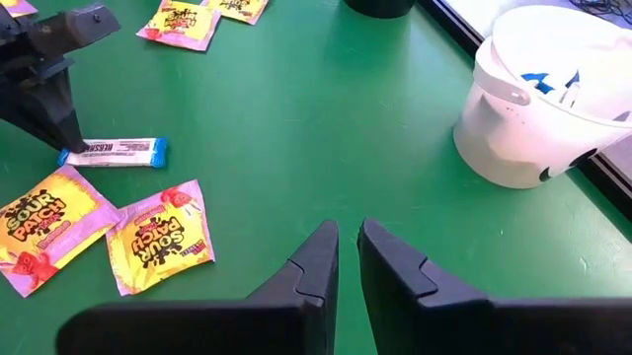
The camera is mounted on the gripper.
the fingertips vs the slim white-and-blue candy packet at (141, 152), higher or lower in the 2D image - Lower
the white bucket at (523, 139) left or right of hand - Right
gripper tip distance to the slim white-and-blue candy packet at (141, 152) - 25.7 cm
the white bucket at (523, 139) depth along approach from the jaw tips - 16.1 cm
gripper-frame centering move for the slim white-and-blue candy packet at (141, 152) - 17.5 cm left and 2.5 cm down
